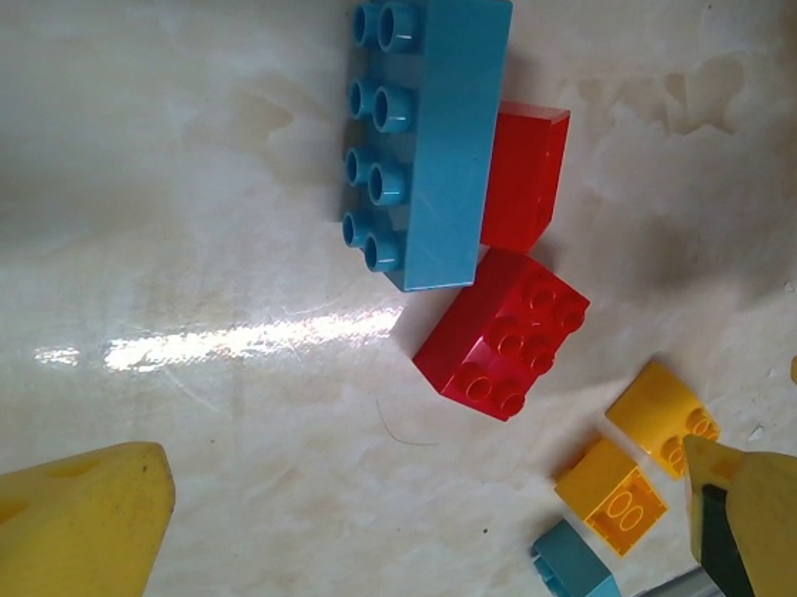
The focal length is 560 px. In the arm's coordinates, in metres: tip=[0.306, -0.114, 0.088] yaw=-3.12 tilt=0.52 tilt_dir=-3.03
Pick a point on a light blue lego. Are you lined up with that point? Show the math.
Light blue lego: at (578, 579)
Spot straight below the gripper: (314, 301)
Error right in the picture ~ 0.093 m
Error up in the picture ~ -0.143 m
Picture right, in the arm's axes = (cos(yaw), sin(yaw)) = (cos(-3.12), sin(-3.12)) = (-1.000, -0.022)
Picture up, in the arm's axes = (-sin(yaw), cos(yaw)) = (0.022, -1.000)
Move = error right * picture right + error up * picture up = 0.093 * (-1.000, -0.022) + (-0.143) * (0.022, -1.000) = (-0.096, 0.141) m
Target = tip + move = (0.306, -0.114) + (-0.096, 0.141) = (0.210, 0.027) m
Length of the move = sqrt((-0.096)**2 + 0.141**2) = 0.171 m
Lined up (within 0.02 m)? 0.171 >= 0.02, so no
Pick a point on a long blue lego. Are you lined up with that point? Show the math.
Long blue lego: at (425, 99)
Spot straight below the gripper: (314, 301)
Error right in the picture ~ 0.017 m
Error up in the picture ~ 0.056 m
Picture right, in the arm's axes = (cos(yaw), sin(yaw)) = (cos(-3.12), sin(-3.12)) = (-1.000, -0.022)
Picture up, in the arm's axes = (-sin(yaw), cos(yaw)) = (0.022, -1.000)
Move = error right * picture right + error up * picture up = 0.017 * (-1.000, -0.022) + 0.056 * (0.022, -1.000) = (-0.016, -0.056) m
Target = tip + move = (0.306, -0.114) + (-0.016, -0.056) = (0.290, -0.170) m
Length of the move = sqrt((-0.016)**2 + (-0.056)**2) = 0.058 m
Lined up (within 0.02 m)? 0.058 >= 0.02, so no
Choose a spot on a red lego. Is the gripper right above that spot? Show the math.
Red lego: at (499, 336)
Spot straight below the gripper: (314, 301)
Error right in the picture ~ 0.047 m
Error up in the picture ~ -0.013 m
Picture right, in the arm's axes = (cos(yaw), sin(yaw)) = (cos(-3.12), sin(-3.12)) = (-1.000, -0.022)
Picture up, in the arm's axes = (-sin(yaw), cos(yaw)) = (0.022, -1.000)
Move = error right * picture right + error up * picture up = 0.047 * (-1.000, -0.022) + (-0.013) * (0.022, -1.000) = (-0.047, 0.012) m
Target = tip + move = (0.306, -0.114) + (-0.047, 0.012) = (0.259, -0.102) m
Length of the move = sqrt((-0.047)**2 + 0.012**2) = 0.049 m
Lined up (within 0.02 m)? 0.049 >= 0.02, so no
